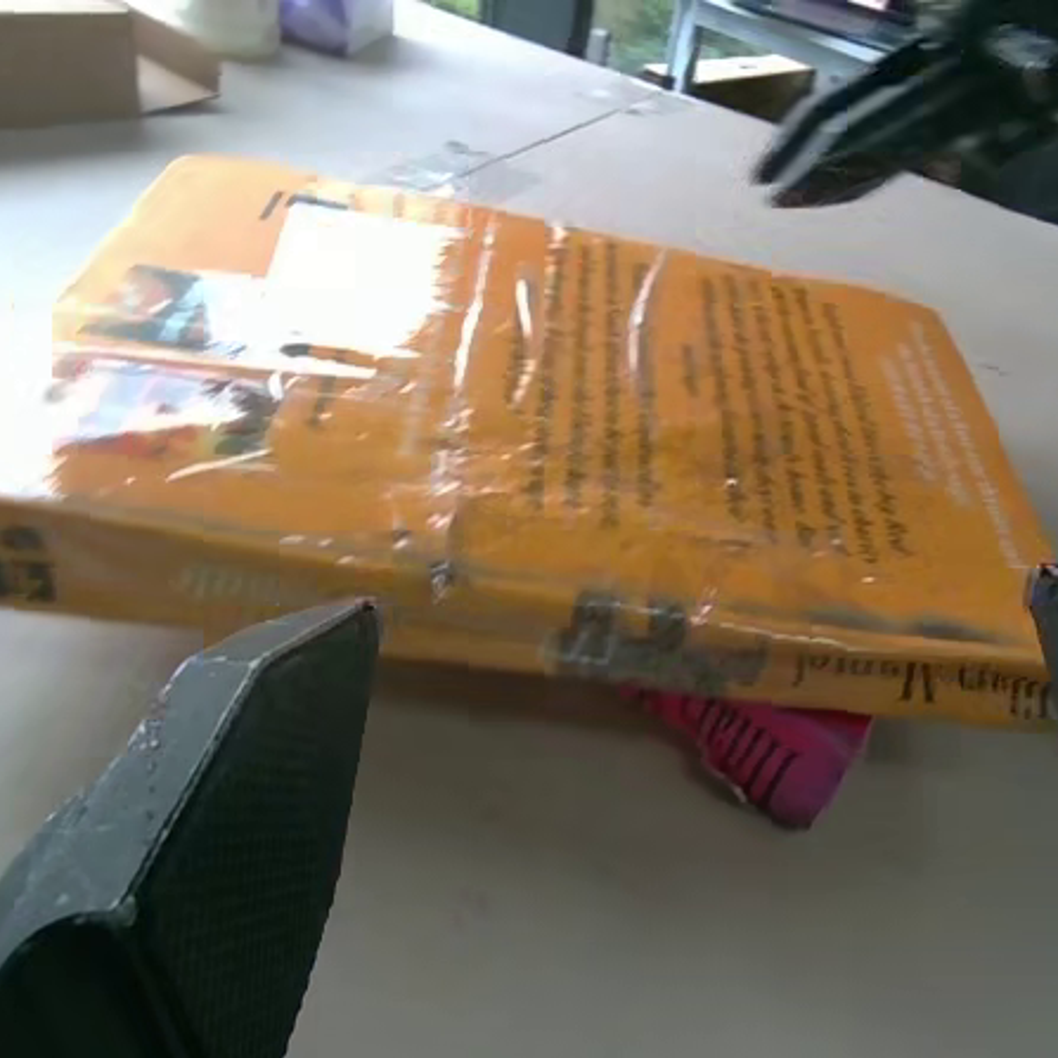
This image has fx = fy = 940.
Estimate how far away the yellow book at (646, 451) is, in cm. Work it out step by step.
Real size ≈ 20.8 cm
Edges: (52, 373), (1026, 501)
Size in the image = sqrt((1026 - 52)^2 + (501 - 373)^2) = 982 px
Distance = focal length * real size / size in the image = 940 * 20.8 / 982 = 19.9 cm
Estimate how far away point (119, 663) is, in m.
0.17
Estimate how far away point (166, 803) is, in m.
0.06
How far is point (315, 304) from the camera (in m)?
0.21
